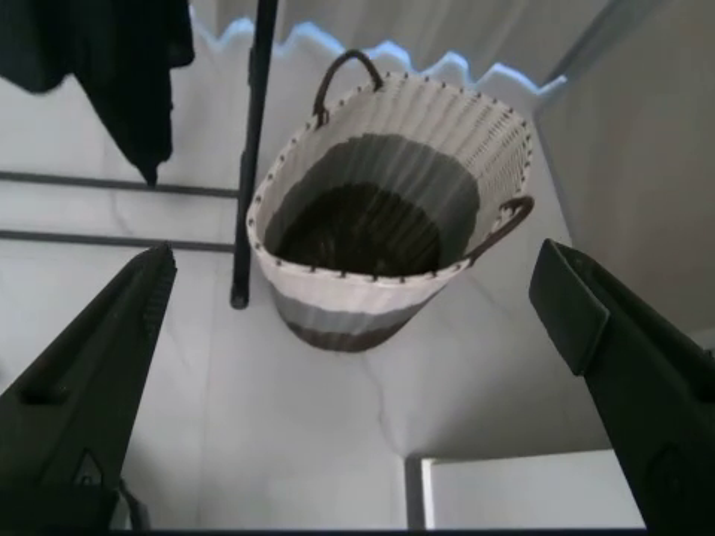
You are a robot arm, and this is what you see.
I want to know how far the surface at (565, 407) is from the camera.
I'd say 44.9 inches.
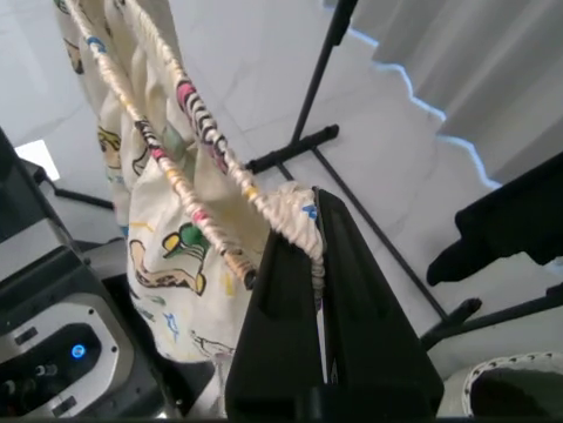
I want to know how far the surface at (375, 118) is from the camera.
I'd say 54.5 inches.
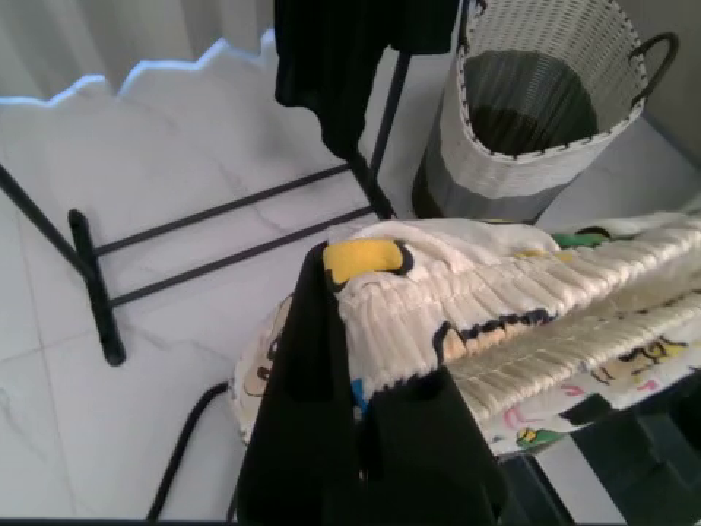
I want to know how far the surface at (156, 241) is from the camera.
I'd say 43.0 inches.
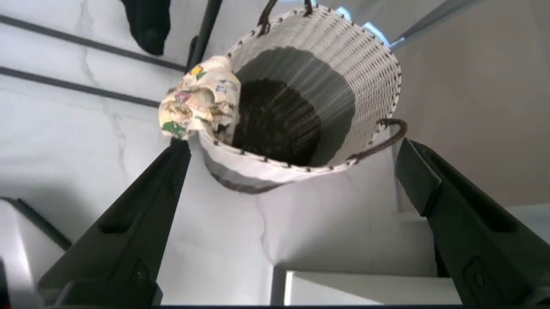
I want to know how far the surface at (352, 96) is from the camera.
I'd say 30.9 inches.
